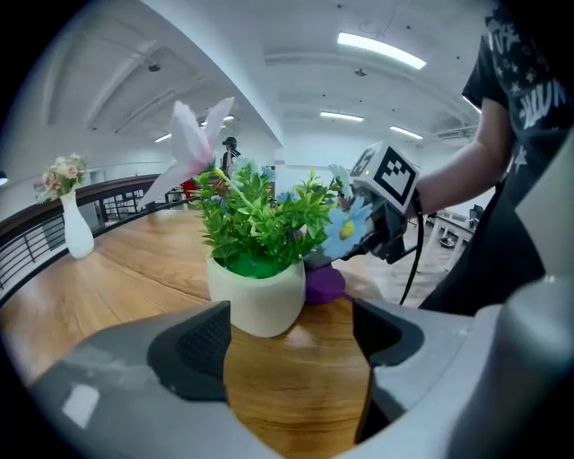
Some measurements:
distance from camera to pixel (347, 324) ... 14 centimeters
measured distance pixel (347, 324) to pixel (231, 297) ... 14 centimeters
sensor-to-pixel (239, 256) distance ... 13 centimeters
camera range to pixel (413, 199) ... 14 centimeters
